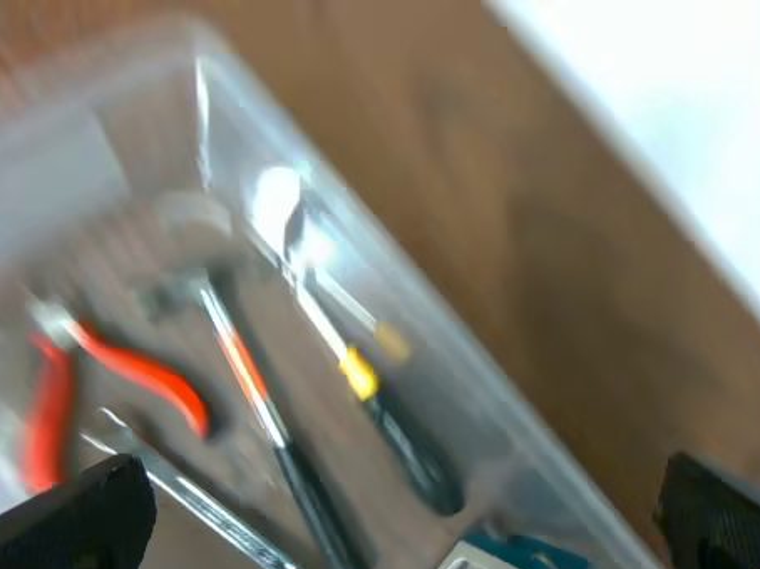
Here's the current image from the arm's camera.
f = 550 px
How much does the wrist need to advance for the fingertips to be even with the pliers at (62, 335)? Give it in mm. 169 mm
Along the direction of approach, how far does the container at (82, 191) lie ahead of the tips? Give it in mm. 217 mm
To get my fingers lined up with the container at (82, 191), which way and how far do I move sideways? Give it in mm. left: 171 mm
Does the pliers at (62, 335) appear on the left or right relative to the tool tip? left
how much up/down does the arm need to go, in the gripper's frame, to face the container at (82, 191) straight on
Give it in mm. up: 3 mm
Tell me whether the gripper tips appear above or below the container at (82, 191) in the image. below
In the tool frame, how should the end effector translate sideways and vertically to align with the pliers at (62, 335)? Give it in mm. left: 170 mm, down: 59 mm
